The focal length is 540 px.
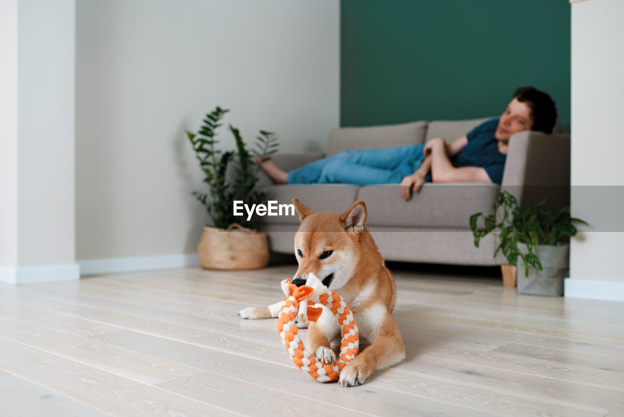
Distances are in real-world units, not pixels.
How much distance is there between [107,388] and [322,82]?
12.0 feet

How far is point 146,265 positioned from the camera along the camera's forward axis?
3.22 metres

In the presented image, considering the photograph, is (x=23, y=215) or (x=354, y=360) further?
(x=23, y=215)

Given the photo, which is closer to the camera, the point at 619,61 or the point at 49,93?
the point at 619,61

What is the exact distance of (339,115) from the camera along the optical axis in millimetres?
4555

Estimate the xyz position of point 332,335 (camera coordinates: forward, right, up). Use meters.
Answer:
(1.30, 0.05, -0.30)

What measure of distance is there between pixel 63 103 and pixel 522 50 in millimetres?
2771

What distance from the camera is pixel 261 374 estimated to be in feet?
3.82

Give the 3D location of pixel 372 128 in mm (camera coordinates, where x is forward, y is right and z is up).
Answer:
(3832, 428, 566)

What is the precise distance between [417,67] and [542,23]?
0.92 m

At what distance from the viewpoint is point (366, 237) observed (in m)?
1.30

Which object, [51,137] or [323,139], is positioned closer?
[51,137]

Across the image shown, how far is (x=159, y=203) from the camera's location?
3303mm

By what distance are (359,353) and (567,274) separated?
143 centimetres

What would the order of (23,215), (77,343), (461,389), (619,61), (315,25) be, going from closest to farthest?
1. (461,389)
2. (77,343)
3. (619,61)
4. (23,215)
5. (315,25)

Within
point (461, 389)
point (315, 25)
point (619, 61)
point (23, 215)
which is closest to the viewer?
point (461, 389)

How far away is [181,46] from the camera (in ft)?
11.2

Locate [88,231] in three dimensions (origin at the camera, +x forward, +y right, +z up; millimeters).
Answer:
(2982, -1228, -125)

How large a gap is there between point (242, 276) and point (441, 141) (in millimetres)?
1321

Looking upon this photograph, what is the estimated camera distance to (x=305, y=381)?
112 cm

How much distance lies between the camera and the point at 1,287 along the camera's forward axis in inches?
97.2

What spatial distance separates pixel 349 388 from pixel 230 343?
475mm

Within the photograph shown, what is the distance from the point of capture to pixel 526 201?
257 centimetres
